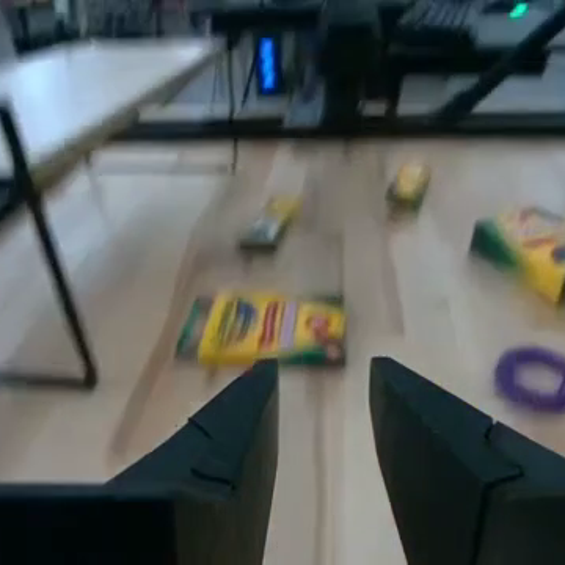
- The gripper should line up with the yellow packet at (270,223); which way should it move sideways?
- Left.
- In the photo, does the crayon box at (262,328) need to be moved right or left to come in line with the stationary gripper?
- Right.
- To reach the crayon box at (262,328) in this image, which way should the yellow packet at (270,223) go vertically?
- Down.
